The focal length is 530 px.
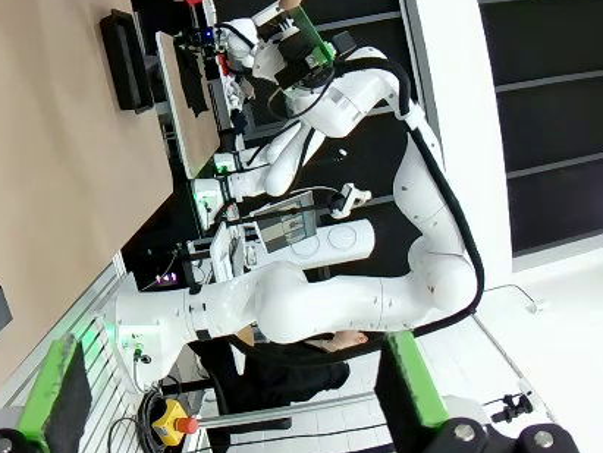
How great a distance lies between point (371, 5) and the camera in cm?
469.9

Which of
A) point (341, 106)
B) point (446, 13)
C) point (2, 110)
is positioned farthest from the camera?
point (446, 13)

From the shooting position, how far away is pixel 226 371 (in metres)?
2.48

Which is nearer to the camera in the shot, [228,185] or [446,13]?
[228,185]

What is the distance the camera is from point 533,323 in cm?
437.5

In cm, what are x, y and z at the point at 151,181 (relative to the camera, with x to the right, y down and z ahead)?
(-28.6, -8.6, 98.8)

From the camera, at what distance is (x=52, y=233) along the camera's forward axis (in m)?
0.52

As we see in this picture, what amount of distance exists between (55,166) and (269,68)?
385 millimetres

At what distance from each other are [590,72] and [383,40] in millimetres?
2258

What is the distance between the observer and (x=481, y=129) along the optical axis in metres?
4.83

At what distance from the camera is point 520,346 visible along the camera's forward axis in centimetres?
409.6

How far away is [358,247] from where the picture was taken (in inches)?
195.16

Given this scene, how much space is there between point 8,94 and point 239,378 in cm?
220.3

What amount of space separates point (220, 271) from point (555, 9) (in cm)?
446.4

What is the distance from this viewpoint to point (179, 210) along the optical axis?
2.01 metres

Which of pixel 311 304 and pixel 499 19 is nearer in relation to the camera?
pixel 311 304

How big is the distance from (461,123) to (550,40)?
1351 millimetres

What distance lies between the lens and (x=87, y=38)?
2.388ft

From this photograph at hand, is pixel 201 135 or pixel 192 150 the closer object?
pixel 192 150

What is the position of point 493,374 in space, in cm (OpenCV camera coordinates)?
(150.5, 114.6, 385.2)

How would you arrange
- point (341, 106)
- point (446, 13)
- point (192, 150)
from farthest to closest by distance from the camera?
point (446, 13) > point (192, 150) > point (341, 106)

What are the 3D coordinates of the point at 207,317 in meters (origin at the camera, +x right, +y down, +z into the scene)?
(-0.180, 0.178, 1.015)

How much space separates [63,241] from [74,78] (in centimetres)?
24.9
